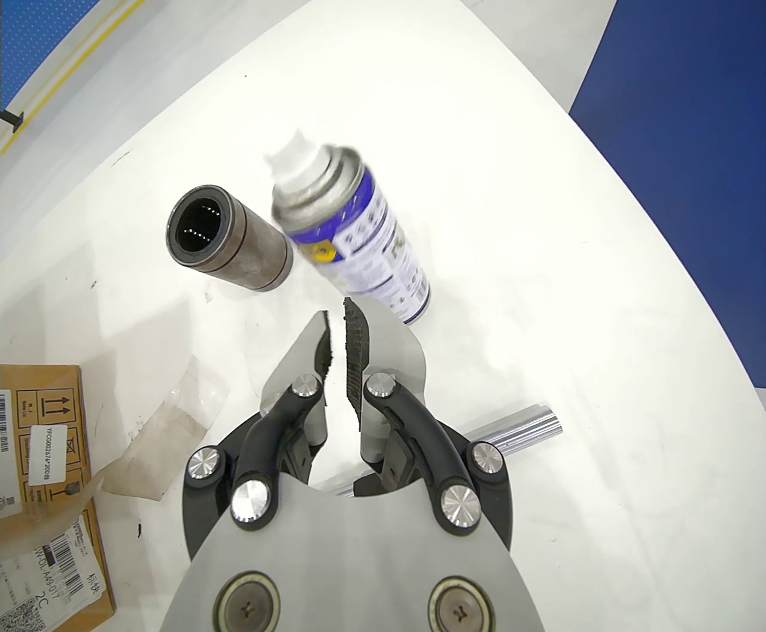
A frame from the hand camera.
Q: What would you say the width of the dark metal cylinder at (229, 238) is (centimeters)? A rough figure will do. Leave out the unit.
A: 5
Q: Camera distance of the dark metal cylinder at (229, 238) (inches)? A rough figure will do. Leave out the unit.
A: 6
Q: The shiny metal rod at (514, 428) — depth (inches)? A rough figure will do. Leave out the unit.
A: 6
